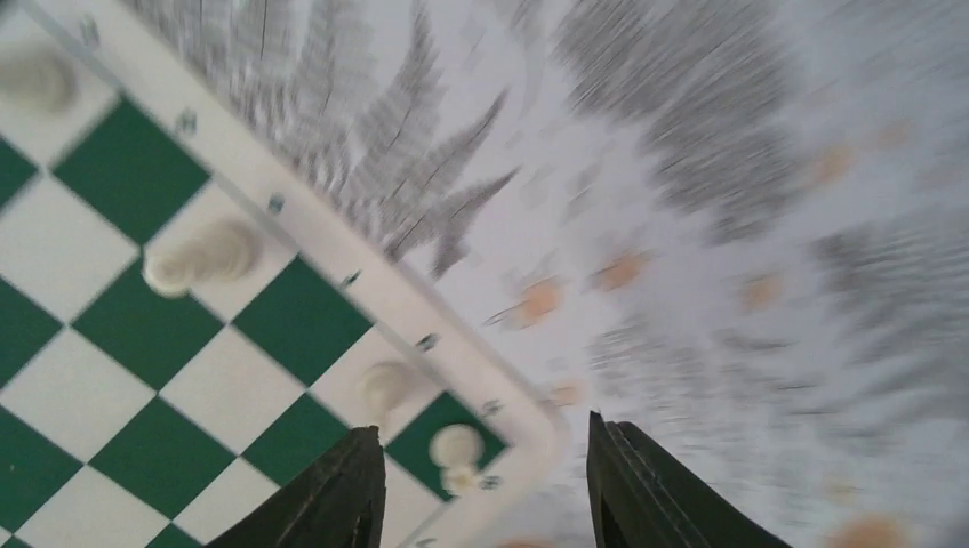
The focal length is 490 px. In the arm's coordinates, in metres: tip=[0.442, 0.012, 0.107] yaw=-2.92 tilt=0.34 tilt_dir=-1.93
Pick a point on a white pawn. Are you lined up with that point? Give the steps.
White pawn: at (34, 73)
Spot straight below the gripper: (452, 329)
Gap right in the picture ~ -0.129 m
Gap up in the picture ~ 0.090 m
Picture right, in the arm's axes = (cos(yaw), sin(yaw)) = (cos(-2.92), sin(-2.92)) = (-0.976, -0.220)
Picture up, in the arm's axes = (-sin(yaw), cos(yaw)) = (0.220, -0.976)
Move = gap right * picture right + gap up * picture up = -0.129 * (-0.976, -0.220) + 0.090 * (0.220, -0.976) = (0.146, -0.059) m
Goal = tip + move = (0.442, 0.012) + (0.146, -0.059) = (0.588, -0.047) m
Distance to move = sqrt(0.146**2 + (-0.059)**2) = 0.157 m
Lined up (within 0.02 m)? 0.157 >= 0.02, so no
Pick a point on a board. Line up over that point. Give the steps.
Board: at (179, 399)
Spot straight below the gripper: (452, 329)
Gap right in the picture ~ -0.100 m
Gap up in the picture ~ -0.022 m
Picture right, in the arm's axes = (cos(yaw), sin(yaw)) = (cos(-2.92), sin(-2.92)) = (-0.976, -0.220)
Picture up, in the arm's axes = (-sin(yaw), cos(yaw)) = (0.220, -0.976)
Move = gap right * picture right + gap up * picture up = -0.100 * (-0.976, -0.220) + (-0.022) * (0.220, -0.976) = (0.093, 0.043) m
Goal = tip + move = (0.442, 0.012) + (0.093, 0.043) = (0.535, 0.055) m
Distance to move = sqrt(0.093**2 + 0.043**2) = 0.102 m
Lined up already (within 0.02 m)? 0.102 >= 0.02, so no
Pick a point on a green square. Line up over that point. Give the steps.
Green square: at (297, 320)
Spot straight below the gripper: (452, 329)
Gap right in the picture ~ -0.056 m
Gap up in the picture ~ 0.006 m
Picture right, in the arm's axes = (cos(yaw), sin(yaw)) = (cos(-2.92), sin(-2.92)) = (-0.976, -0.220)
Picture up, in the arm's axes = (-sin(yaw), cos(yaw)) = (0.220, -0.976)
Move = gap right * picture right + gap up * picture up = -0.056 * (-0.976, -0.220) + 0.006 * (0.220, -0.976) = (0.056, 0.006) m
Goal = tip + move = (0.442, 0.012) + (0.056, 0.006) = (0.498, 0.018) m
Distance to move = sqrt(0.056**2 + 0.006**2) = 0.056 m
Lined up already (within 0.02 m)? 0.056 >= 0.02, so no
